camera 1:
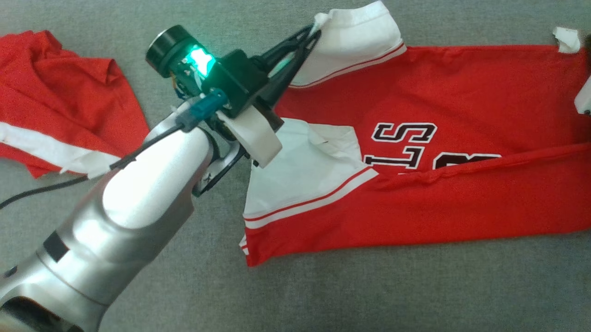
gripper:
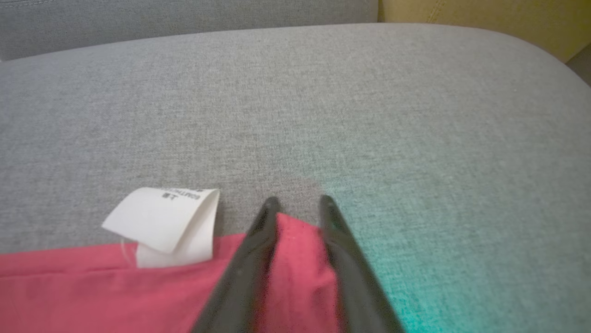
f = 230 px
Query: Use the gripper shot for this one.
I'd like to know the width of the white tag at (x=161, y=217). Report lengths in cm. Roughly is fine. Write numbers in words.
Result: Four centimetres.
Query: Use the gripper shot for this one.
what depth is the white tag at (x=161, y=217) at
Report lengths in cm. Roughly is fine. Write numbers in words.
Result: Eight centimetres.
